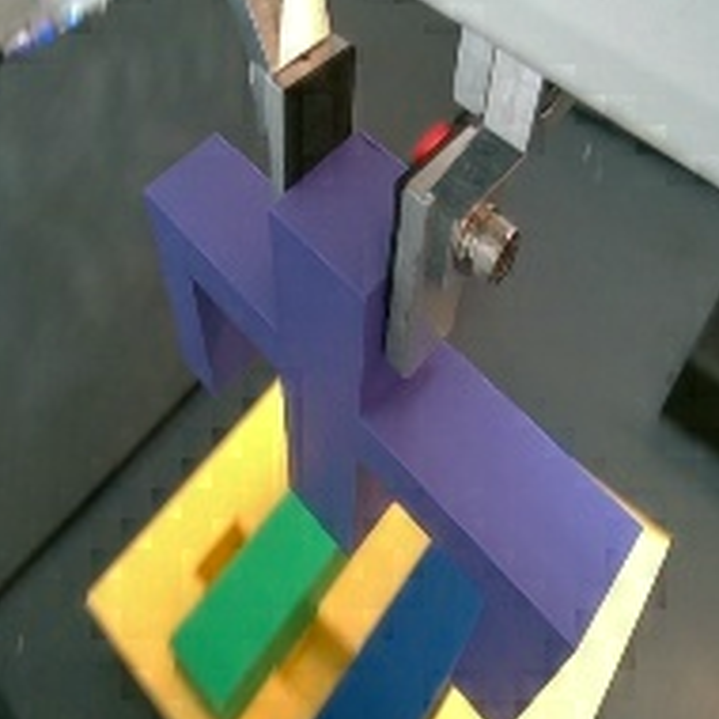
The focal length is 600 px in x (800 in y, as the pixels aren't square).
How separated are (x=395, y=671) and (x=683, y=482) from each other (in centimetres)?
26.0

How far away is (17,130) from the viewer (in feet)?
1.241

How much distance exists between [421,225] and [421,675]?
20.2 cm

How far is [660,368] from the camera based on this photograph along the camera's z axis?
471mm

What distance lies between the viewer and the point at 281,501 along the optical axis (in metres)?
0.314

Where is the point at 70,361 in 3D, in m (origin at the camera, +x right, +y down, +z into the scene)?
(-0.197, 0.001, 0.391)

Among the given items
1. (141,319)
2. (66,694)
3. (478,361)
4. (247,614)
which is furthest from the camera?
(478,361)

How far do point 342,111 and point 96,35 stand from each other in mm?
345

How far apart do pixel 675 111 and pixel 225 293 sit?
0.135 meters

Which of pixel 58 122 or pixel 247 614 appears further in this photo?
pixel 58 122

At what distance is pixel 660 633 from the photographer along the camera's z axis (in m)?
0.365

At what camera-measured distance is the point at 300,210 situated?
0.137m

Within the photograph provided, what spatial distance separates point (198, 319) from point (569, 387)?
0.334m

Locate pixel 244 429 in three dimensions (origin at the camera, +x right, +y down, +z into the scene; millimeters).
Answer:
(-73, 33, 369)

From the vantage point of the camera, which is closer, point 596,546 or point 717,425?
point 596,546

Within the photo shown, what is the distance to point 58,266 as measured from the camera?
15.34 inches

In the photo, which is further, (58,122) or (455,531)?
(58,122)

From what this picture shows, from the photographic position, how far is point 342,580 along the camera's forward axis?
319 mm

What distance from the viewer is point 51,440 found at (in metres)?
0.382

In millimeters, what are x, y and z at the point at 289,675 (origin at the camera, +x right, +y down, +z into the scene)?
(-39, 133, 323)

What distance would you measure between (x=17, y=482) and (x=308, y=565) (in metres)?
0.211

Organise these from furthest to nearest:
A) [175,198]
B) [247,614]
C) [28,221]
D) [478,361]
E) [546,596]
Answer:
[478,361] → [28,221] → [247,614] → [175,198] → [546,596]

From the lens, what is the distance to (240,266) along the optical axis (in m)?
0.175
